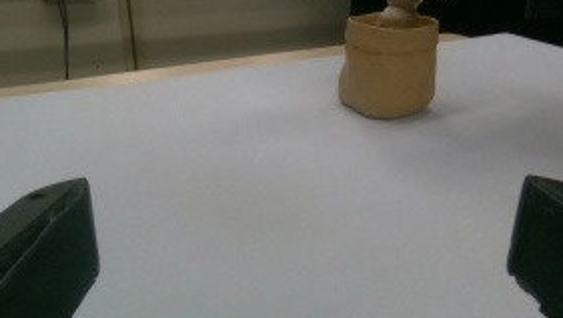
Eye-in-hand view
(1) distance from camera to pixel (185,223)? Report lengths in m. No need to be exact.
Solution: 0.24 m
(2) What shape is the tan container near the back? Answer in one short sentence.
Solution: It is roughly cylindrical, with an open top and a folded-over rim.
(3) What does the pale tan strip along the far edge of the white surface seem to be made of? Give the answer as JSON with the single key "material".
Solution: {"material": "wood"}
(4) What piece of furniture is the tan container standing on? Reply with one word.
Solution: Table
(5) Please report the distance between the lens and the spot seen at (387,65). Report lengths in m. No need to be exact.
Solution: 0.36 m
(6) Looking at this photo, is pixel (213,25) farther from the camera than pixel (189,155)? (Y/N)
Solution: Y
